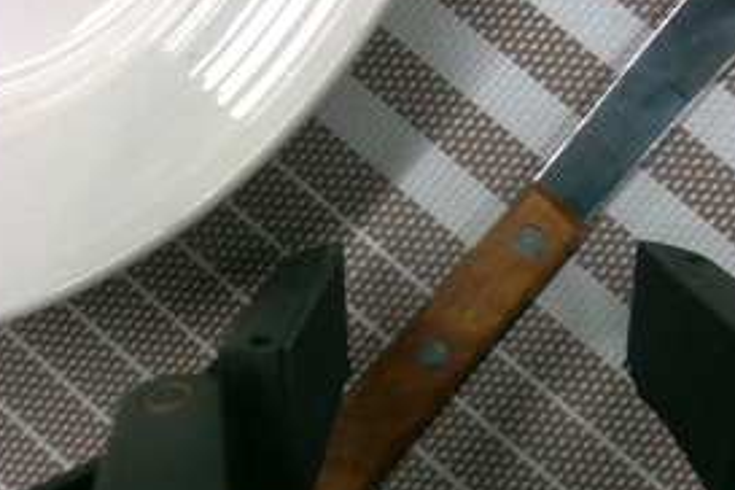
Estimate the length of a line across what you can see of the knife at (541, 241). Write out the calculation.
Physical size ≈ 1.4 cm
Opposite edges: (509, 213), (564, 260)
Size in pixels = sqrt((564 - 509)^2 + (260 - 213)^2) = 72 px
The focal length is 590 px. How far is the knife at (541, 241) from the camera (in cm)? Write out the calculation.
Depth = focal length * physical size / size in pixels = 590 * 1.4 / 72 = 11.5 cm
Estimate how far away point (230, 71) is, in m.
0.097
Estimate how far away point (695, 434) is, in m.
0.077
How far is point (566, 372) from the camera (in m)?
0.119
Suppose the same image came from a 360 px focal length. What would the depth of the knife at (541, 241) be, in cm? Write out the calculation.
Depth = focal length * physical size / size in pixels = 360 * 1.4 / 72 = 7.0 cm
